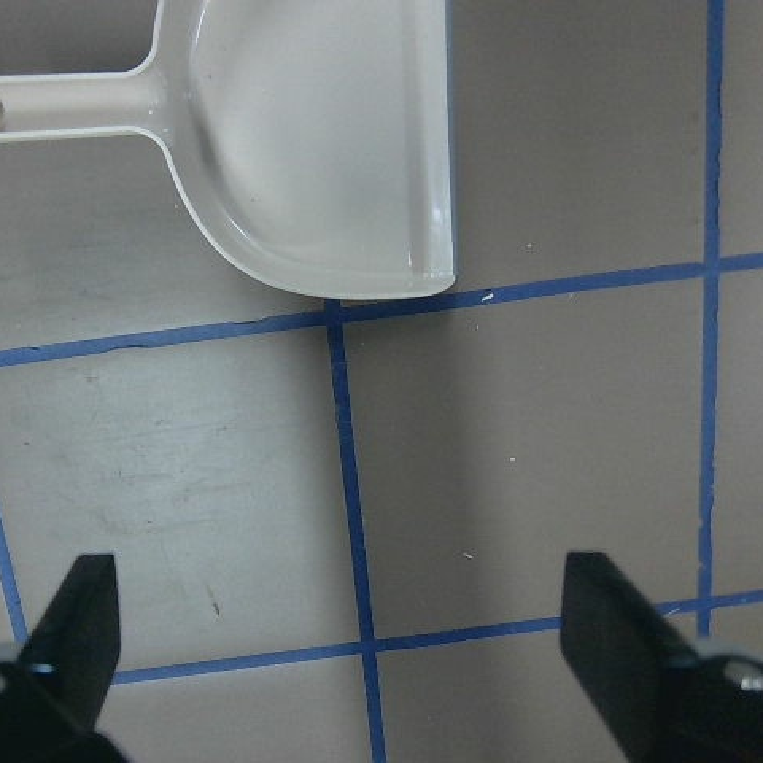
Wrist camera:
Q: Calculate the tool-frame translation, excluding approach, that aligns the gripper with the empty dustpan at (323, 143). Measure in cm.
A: Aligning the claw with the empty dustpan at (323, 143) in the tool frame takes 0.2 cm to the right and 11.7 cm up.
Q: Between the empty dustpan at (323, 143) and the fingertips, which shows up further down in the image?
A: In the image, the fingertips appear further down.
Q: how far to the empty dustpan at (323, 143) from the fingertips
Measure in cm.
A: The empty dustpan at (323, 143) is located 33.2 cm from the end effector's fingertips.
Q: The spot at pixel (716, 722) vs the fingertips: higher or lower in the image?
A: In the image, the spot at pixel (716, 722) appears lower than the fingertips.
